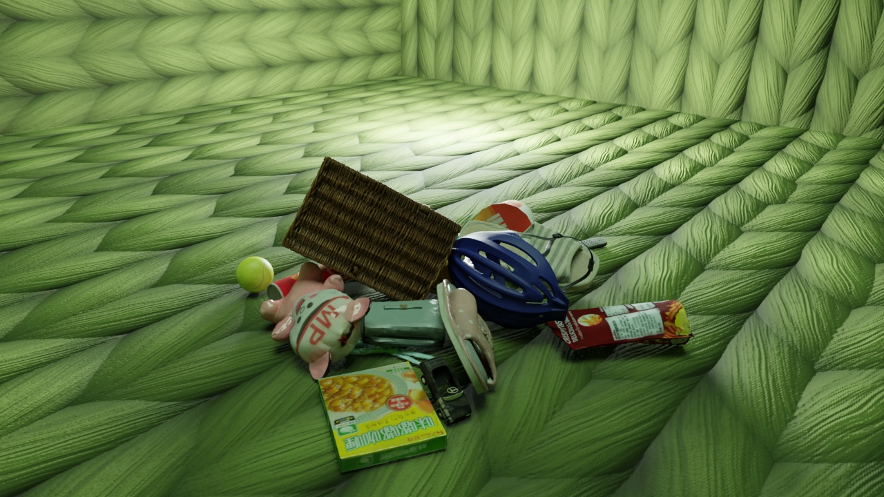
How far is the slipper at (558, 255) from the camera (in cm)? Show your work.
Edge pixels: (461, 230), (598, 270)
Actual size parallel to the image plane ≈ 27.0 cm
Size in the image = √((598 - 461)² + (270 - 230)²) = 143 px
Focal length ≈ 630 px
Depth = focal length × actual size / size in the image = 630 × 27.0 / 143 = 119.0 cm
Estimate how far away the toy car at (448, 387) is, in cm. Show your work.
Edge pixels: (428, 359), (460, 421)
Actual size parallel to the image plane ≈ 9.3 cm
Size in the image = √((460 - 428)² + (421 - 359)²) = 70 px
Depth = focal length × actual size / size in the image = 630 × 9.3 / 70 = 83.7 cm
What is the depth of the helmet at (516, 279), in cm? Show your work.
Edge pixels: (468, 234), (545, 322)
Actual size parallel to the image plane ≈ 19.8 cm
Size in the image = √((545 - 468)² + (322 - 234)²) = 117 px
Depth = focal length × actual size / size in the image = 630 × 19.8 / 117 = 106.6 cm
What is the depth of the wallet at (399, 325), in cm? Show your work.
Edge pixels: (362, 324), (443, 324)
Actual size parallel to the image plane ≈ 12.7 cm
Size in the image = 443 - 362 = 81 px
Depth = focal length × actual size / size in the image = 630 × 12.7 / 81 = 98.8 cm
